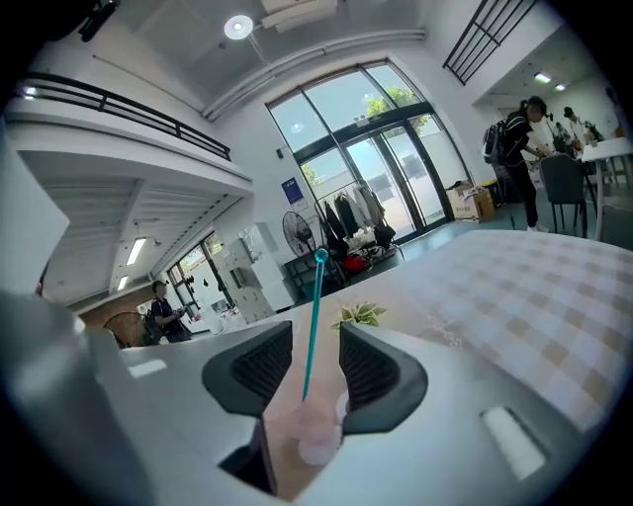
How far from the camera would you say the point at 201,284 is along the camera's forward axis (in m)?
3.61

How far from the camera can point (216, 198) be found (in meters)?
2.63

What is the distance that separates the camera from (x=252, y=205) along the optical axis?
2.81m

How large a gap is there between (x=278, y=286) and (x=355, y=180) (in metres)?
2.46

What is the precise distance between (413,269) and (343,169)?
2.84m

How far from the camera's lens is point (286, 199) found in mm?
2696

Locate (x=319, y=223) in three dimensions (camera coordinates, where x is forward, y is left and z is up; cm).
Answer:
(267.9, -6.2, 47.7)

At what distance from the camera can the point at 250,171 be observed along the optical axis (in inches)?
105.67

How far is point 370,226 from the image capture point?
2365mm

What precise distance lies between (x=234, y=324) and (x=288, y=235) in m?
2.31

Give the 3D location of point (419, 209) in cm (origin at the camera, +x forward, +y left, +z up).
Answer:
(267.0, -214.6, 85.2)

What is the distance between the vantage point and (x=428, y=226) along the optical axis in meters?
2.69

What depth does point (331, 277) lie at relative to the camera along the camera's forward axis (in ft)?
8.03

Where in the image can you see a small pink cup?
(314, 434)

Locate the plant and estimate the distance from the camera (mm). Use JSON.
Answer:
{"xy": [360, 313], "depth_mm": 247}

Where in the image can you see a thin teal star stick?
(313, 327)

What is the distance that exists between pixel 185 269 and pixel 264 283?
3227mm

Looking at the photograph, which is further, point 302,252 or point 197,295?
point 197,295

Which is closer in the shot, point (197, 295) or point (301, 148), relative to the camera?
point (301, 148)
